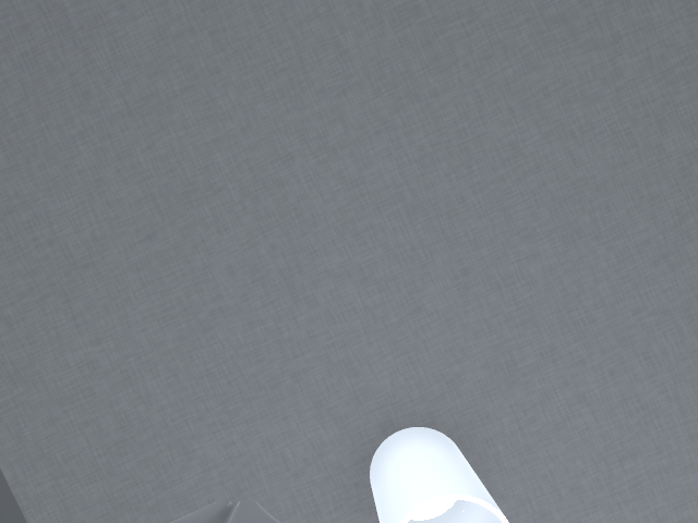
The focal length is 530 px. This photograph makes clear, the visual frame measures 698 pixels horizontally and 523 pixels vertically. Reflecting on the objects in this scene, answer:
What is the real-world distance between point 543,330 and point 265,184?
0.24 metres

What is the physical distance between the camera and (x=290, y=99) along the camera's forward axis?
0.39 metres

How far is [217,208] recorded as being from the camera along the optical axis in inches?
15.37

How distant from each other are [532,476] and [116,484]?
318mm

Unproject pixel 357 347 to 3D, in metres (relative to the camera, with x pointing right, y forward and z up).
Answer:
(0.006, 0.403, -0.064)

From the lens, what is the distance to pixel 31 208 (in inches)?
15.00

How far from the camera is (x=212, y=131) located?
387mm

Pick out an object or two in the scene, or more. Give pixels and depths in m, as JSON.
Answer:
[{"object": "mug", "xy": [425, 479], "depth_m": 0.324}]

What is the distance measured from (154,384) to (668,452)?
39.4 centimetres

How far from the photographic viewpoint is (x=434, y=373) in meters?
0.41

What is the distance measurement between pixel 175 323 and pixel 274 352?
7.8 centimetres

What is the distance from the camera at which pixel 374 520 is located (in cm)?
41.0

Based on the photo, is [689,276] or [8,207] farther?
[689,276]

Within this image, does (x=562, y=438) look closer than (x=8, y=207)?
No

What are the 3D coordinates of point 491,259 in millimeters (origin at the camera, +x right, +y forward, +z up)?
(106, 406, 1)

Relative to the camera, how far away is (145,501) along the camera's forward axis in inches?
15.64

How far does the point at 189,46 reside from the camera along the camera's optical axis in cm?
38.3
